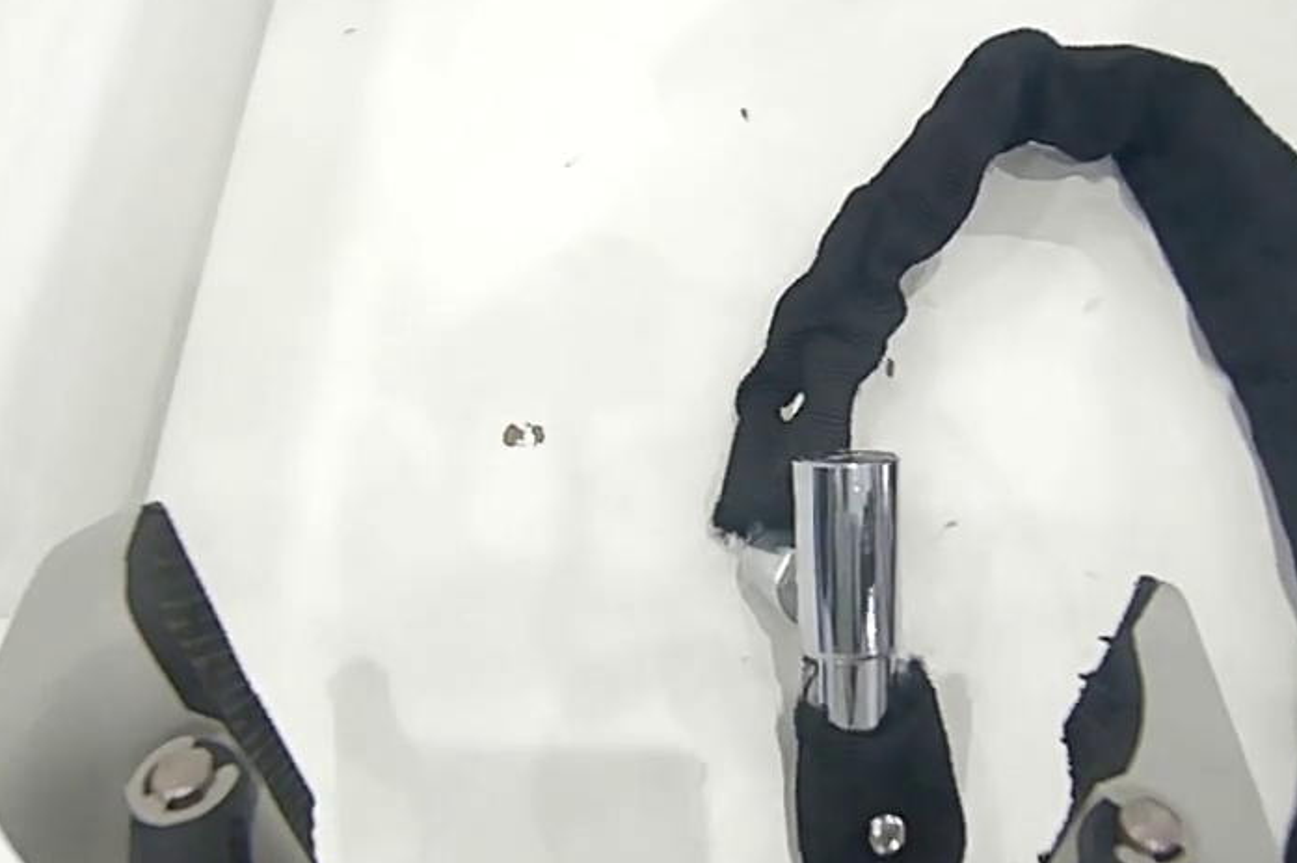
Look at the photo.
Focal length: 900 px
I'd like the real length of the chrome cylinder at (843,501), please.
Approximately 5 cm.
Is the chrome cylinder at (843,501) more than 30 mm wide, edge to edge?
No.
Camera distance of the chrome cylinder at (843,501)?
Approximately 15 cm.
